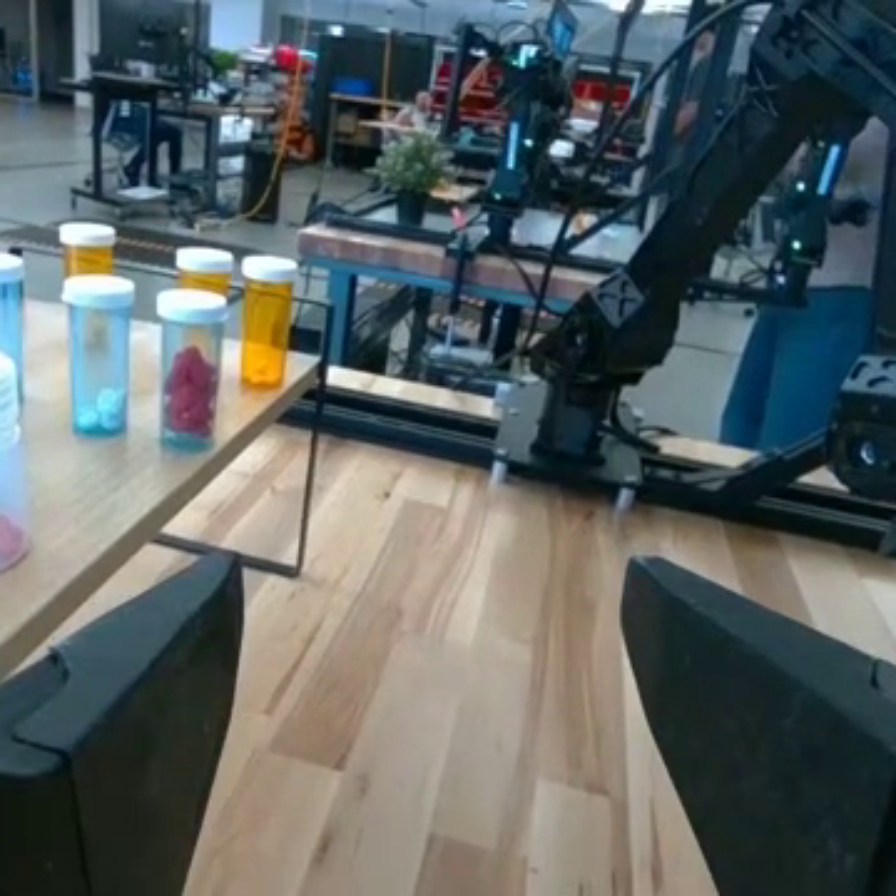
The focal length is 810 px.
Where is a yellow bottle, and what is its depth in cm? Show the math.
Position in the image: (267, 272)
Edge pixels: (270, 257), (270, 387)
Size in pixels = 387 - 257 = 130 px
Physical size ≈ 6.5 cm
Distance from the camera = focal length · physical size / size in pixels = 810 · 6.5 / 130 = 40.5 cm
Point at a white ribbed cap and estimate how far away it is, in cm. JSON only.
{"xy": [90, 289], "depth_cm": 31.3}
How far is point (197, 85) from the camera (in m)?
4.913
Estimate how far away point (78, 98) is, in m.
5.141
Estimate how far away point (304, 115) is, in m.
5.221
